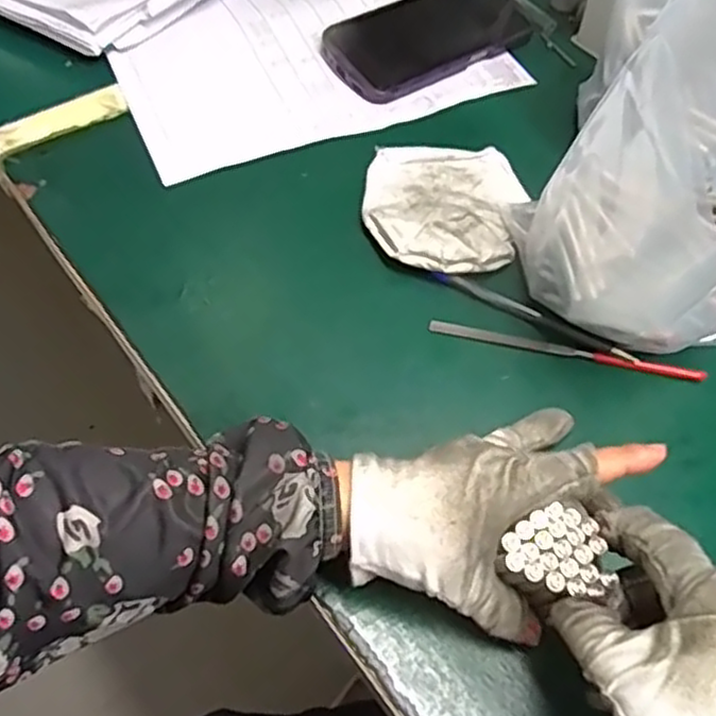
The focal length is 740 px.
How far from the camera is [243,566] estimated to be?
0.31 metres

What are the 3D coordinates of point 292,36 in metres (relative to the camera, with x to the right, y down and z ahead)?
(-0.051, -0.253, 0.585)

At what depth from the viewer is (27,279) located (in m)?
1.85

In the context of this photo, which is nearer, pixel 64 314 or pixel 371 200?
pixel 371 200

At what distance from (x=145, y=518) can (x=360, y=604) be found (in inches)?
4.46

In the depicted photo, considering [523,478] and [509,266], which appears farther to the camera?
[509,266]

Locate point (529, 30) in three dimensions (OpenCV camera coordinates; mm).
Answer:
(141, -269, 602)

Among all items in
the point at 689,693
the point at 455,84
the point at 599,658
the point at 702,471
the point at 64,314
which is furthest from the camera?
the point at 64,314

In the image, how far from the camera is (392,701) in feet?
1.06

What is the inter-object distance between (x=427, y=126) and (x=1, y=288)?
5.208 feet

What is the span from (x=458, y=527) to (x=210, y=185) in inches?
11.81

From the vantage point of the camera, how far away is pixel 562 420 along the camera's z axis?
1.290ft

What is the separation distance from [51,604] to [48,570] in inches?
0.61

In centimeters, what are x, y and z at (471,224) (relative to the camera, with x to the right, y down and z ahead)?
(7.1, -8.4, 46.5)

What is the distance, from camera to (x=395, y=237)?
45.6 cm

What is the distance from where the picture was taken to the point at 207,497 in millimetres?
306

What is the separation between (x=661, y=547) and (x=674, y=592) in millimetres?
19

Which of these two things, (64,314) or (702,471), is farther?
(64,314)

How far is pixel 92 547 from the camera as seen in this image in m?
0.29

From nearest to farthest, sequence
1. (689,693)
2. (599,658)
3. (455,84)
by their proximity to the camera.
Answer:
(689,693), (599,658), (455,84)

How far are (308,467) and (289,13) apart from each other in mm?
440

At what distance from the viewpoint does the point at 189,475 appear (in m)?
0.31

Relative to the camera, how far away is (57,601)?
0.29 m
